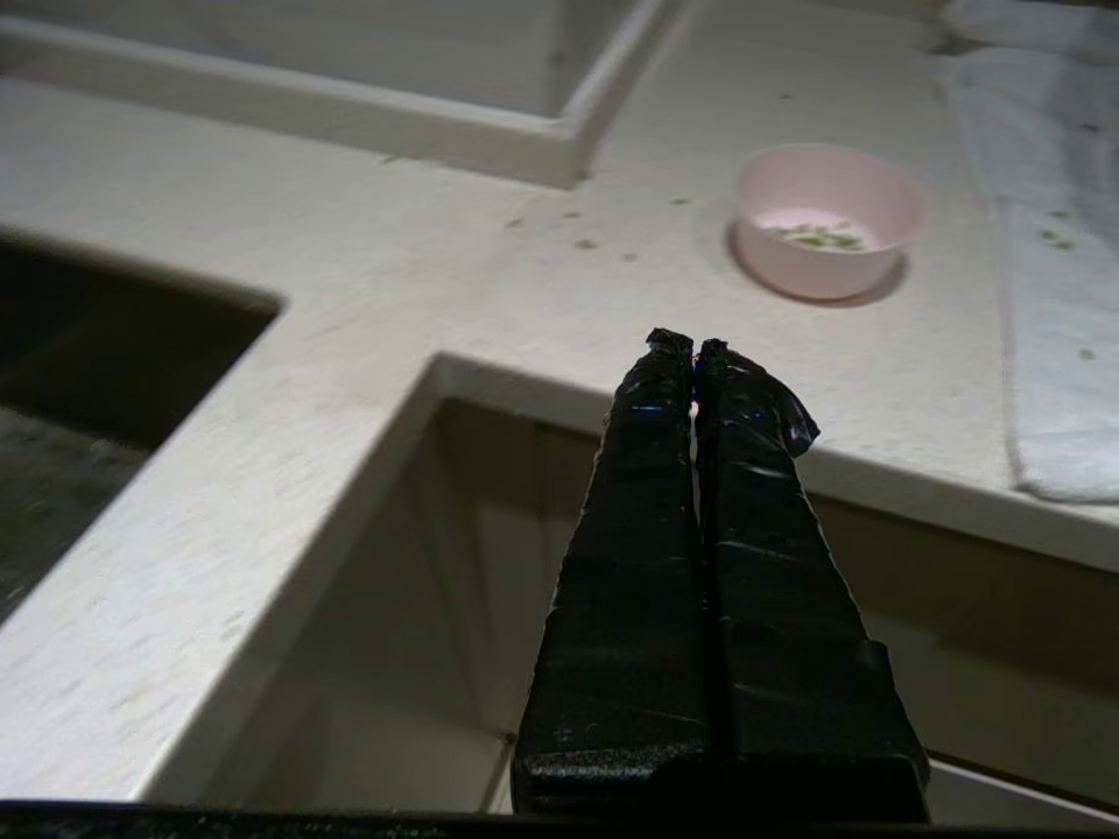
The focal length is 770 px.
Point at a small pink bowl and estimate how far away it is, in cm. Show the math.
Position in the image: (827, 199)
Edges: (738, 217), (920, 227)
Apparent span = √((920 − 738)² + (227 − 217)²) = 182 px
True span ≈ 11.5 cm
Depth = focal length × true span ÷ apparent span = 770 × 11.5 ÷ 182 = 48.7 cm
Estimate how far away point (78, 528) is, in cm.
58.8
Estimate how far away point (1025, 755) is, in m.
0.61
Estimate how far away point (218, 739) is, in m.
0.32
